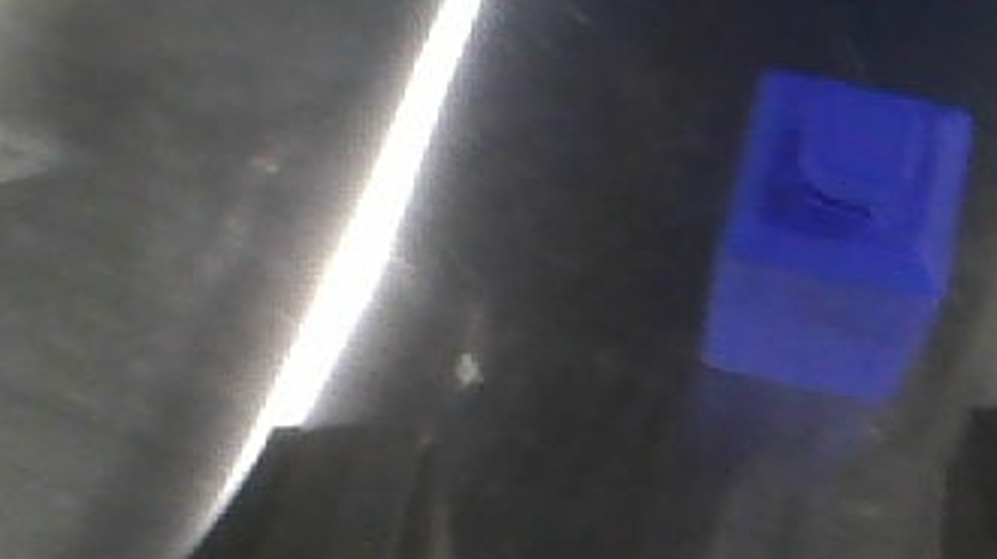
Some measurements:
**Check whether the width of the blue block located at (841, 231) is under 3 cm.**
No.

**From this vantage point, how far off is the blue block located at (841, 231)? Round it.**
Somewhere near 31 cm.

